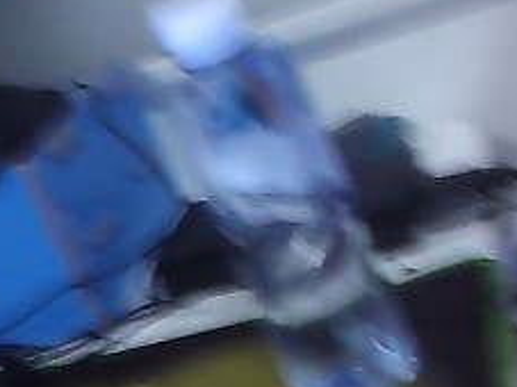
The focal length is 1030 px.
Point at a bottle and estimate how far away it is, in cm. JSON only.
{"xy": [285, 206], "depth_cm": 41.4}
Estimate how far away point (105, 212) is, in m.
0.652
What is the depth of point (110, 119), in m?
0.704
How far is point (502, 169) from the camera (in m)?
0.552
